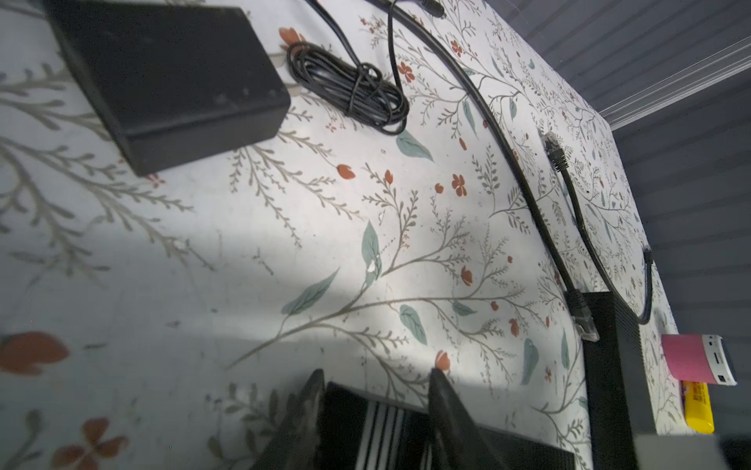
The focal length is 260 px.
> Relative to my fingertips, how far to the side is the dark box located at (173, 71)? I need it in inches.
Left by 2in.
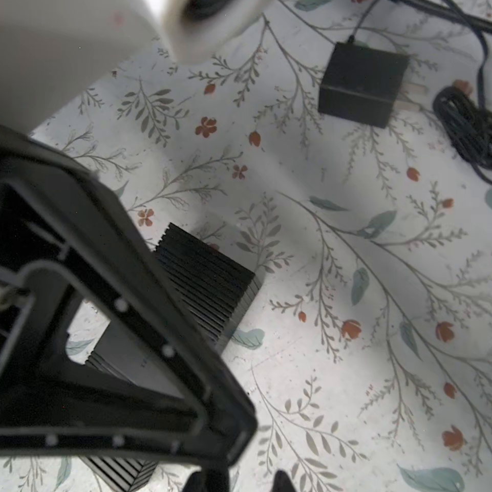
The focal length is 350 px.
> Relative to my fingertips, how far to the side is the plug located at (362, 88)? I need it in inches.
Right by 3in.
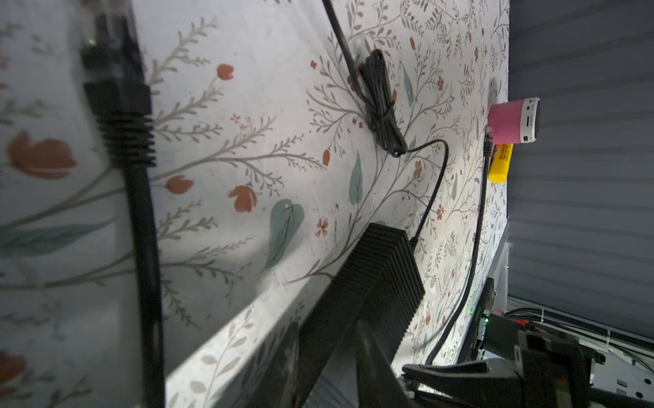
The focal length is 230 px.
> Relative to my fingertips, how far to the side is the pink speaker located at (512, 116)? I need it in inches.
Right by 11in.
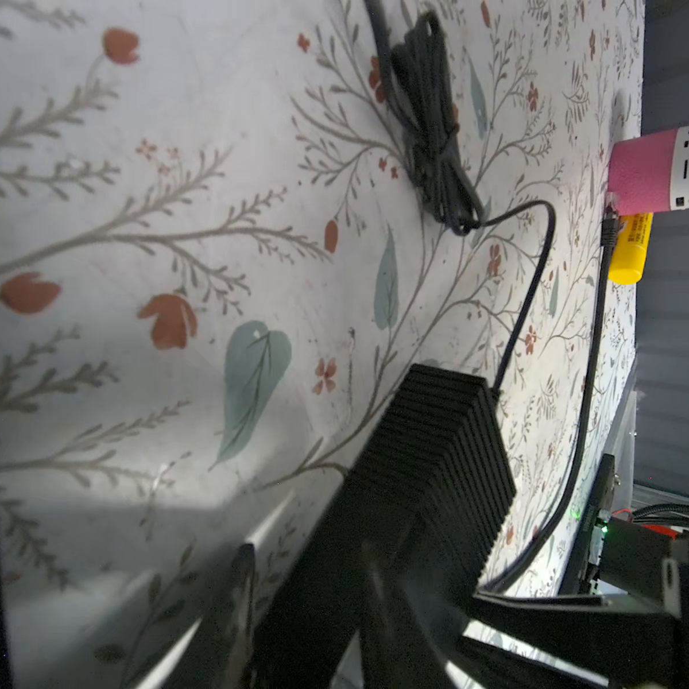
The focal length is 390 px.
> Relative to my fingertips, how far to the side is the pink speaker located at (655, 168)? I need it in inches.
Right by 12in.
